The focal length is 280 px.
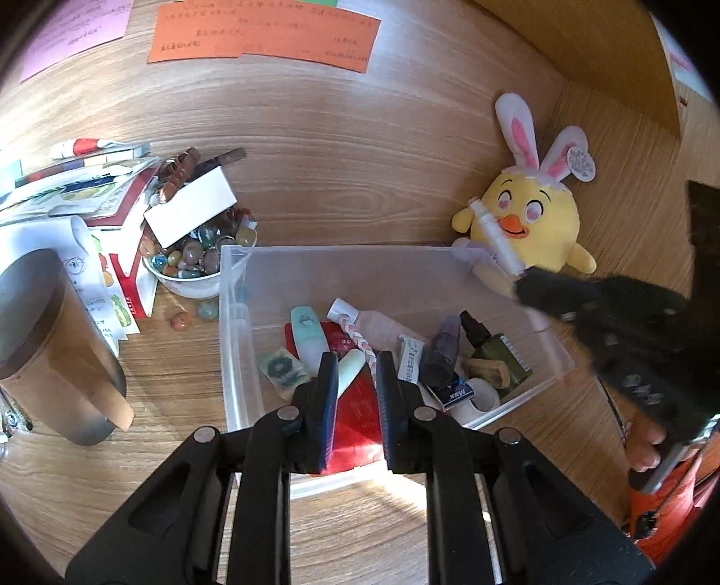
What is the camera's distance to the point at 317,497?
0.456ft

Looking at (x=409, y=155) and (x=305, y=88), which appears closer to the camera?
(x=305, y=88)

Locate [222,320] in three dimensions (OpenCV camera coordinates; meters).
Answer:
(-0.072, 0.015, 0.132)

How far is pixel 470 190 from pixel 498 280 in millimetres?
173

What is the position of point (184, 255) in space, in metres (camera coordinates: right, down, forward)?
(-0.134, -0.027, 0.179)

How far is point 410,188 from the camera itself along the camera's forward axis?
328 mm

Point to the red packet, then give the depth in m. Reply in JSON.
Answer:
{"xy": [360, 419], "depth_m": 0.159}

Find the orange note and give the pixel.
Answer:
[265, 33]

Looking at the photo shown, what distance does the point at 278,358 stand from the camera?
0.613ft

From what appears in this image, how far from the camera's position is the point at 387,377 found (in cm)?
9.8

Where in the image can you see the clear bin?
(234, 315)

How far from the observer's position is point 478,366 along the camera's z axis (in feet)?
0.71

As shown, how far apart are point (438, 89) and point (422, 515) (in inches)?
15.43

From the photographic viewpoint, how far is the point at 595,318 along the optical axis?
10.1cm

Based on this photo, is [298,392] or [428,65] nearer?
[298,392]

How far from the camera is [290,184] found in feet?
0.88

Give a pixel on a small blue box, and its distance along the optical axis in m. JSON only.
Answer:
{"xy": [457, 395], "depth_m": 0.186}

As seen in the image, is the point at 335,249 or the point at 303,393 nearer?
the point at 303,393

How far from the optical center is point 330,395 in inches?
3.49

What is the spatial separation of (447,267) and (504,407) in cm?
16.3
